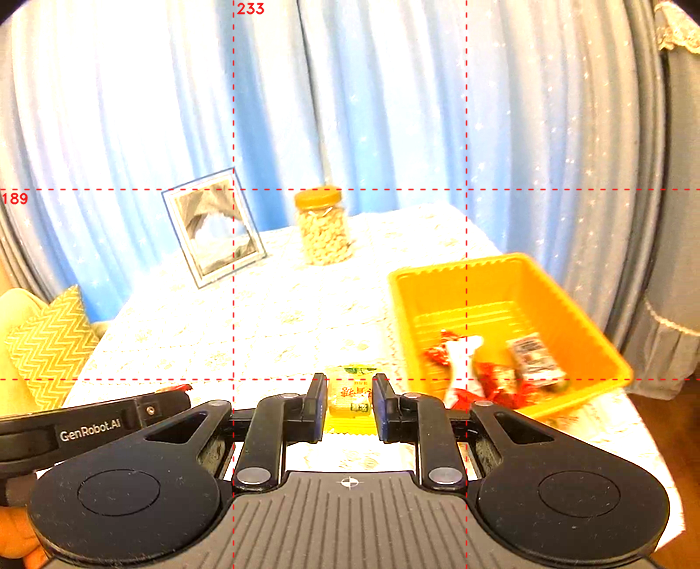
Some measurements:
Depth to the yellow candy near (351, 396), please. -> 12 cm
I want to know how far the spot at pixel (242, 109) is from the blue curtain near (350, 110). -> 31 cm
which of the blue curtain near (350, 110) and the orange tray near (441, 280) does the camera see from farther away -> the blue curtain
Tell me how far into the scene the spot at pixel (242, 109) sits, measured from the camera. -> 78 cm
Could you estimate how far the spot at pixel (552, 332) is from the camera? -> 35 cm
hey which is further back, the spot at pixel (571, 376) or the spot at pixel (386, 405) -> the spot at pixel (571, 376)
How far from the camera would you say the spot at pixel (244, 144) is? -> 84 cm
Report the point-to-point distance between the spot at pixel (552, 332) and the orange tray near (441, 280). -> 17 cm
